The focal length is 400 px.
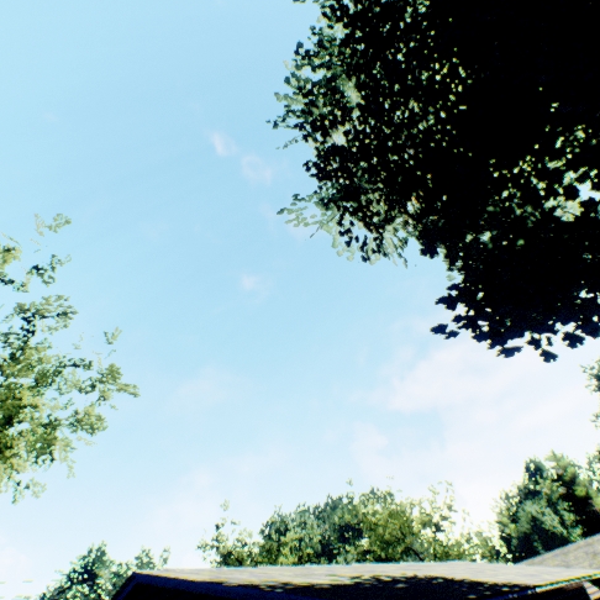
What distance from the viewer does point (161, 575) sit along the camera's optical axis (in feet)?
27.9

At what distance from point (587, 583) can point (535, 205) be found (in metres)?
21.2

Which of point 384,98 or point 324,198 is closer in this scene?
point 384,98

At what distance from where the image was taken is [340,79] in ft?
55.1

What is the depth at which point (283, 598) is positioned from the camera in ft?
21.4

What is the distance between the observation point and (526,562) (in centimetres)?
3096

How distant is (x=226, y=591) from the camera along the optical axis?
739 centimetres

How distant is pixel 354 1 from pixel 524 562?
38997 mm

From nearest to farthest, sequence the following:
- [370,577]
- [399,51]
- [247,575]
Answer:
[247,575], [370,577], [399,51]

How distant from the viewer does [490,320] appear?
37.9ft

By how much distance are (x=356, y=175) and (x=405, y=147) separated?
6.16 feet

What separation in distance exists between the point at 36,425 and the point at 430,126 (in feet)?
62.9

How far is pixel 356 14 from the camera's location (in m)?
13.7

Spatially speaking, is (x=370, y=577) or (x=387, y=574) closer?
(x=370, y=577)

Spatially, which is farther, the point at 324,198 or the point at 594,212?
the point at 324,198

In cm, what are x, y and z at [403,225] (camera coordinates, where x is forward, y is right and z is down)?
(1689, 444, -324)

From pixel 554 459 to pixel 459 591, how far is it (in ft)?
289

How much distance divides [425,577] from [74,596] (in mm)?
88330

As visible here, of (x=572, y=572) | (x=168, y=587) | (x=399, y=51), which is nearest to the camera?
(x=168, y=587)

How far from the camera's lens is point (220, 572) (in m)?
9.65

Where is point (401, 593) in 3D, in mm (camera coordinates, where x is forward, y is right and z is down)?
(7050, 1816, 5186)

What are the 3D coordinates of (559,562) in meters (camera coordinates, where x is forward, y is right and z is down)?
(28.16, 18.50, 18.57)

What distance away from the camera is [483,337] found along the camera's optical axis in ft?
31.0
